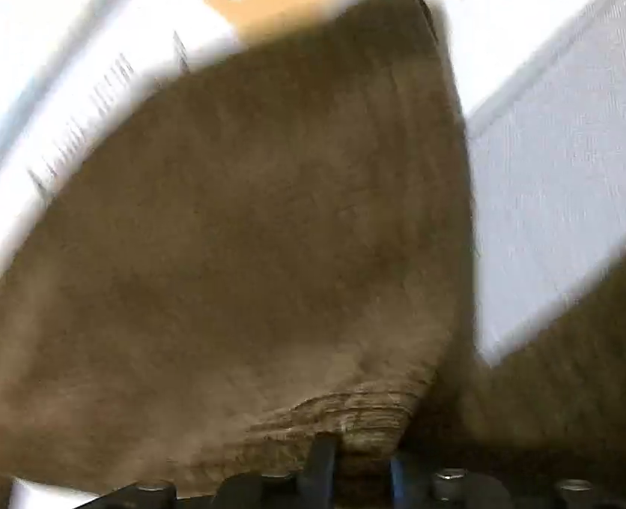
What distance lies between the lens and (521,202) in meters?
0.192

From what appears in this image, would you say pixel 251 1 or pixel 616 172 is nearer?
pixel 616 172

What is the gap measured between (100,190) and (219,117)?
0.074 m

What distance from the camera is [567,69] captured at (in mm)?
197

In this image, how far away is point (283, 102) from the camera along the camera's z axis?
8.74 inches

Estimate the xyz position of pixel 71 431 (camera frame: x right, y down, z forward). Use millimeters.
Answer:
(-116, 80, 239)

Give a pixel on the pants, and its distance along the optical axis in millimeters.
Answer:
[234,262], 212 millimeters

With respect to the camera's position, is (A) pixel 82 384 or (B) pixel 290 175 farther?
(A) pixel 82 384

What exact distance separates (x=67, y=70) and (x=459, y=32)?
0.331 metres

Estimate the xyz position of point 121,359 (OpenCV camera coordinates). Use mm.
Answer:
(-84, 44, 231)

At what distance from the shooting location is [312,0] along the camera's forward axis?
0.931ft

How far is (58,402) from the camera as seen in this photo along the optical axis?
0.248 meters

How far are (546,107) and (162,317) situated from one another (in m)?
0.174

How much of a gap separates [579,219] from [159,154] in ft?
0.588

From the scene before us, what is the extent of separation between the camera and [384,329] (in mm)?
177

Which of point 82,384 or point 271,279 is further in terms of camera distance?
point 82,384

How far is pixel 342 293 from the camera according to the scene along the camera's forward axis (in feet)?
0.620

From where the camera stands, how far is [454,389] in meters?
0.163
